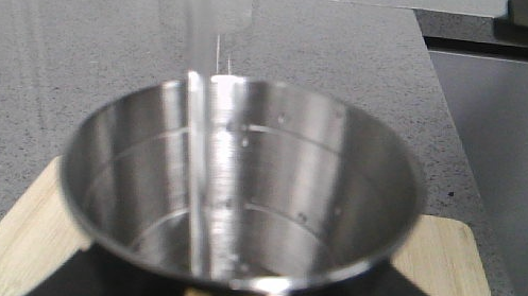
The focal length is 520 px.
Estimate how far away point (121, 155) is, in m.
0.12
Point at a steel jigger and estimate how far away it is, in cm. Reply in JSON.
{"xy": [241, 190], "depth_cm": 14.5}
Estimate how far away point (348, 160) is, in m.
0.12
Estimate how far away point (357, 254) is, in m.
0.11
